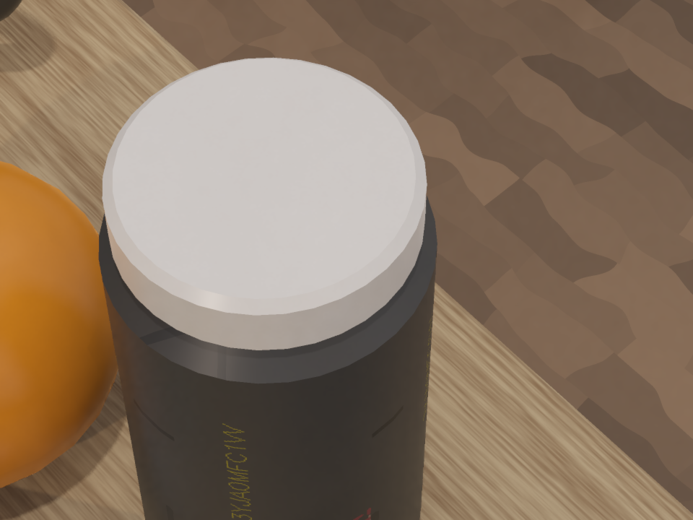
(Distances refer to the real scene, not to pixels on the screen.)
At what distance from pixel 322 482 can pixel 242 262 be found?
0.200ft

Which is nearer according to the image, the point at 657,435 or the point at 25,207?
the point at 25,207

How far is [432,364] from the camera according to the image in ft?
1.577

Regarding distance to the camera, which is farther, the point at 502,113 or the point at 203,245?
the point at 502,113

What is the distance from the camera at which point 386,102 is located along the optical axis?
363 millimetres

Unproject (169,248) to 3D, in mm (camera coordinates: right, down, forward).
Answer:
(-31, -2, 342)

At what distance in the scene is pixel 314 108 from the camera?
1.183 ft

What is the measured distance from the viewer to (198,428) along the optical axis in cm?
36.8

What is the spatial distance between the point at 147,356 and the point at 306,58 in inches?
55.61

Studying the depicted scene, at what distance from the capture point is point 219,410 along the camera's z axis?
1.181 feet

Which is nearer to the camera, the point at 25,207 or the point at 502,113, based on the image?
the point at 25,207

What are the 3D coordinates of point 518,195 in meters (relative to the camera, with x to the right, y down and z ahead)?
(0.145, -0.055, 1.669)

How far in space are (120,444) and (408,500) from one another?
8.3 cm

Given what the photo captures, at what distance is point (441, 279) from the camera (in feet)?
5.311

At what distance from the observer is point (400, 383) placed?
0.373 metres

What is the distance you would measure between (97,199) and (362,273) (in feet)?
0.602

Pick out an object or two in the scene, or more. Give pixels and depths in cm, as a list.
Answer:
- jar [271, 295]: 33.7 cm

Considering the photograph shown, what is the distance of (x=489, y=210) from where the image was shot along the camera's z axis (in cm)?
165.9
